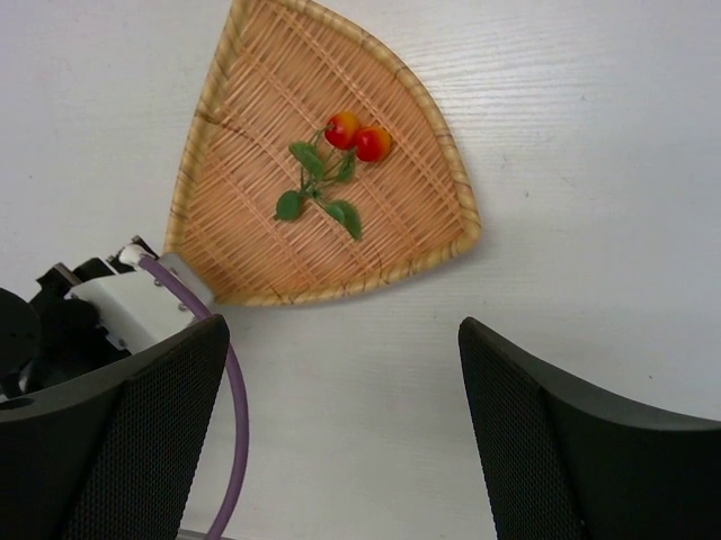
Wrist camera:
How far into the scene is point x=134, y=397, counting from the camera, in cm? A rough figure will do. About 9 centimetres
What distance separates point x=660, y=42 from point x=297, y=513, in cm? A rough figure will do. About 45 centimetres
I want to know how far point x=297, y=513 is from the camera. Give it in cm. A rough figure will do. About 39 centimetres
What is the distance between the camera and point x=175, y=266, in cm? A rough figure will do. About 27 centimetres
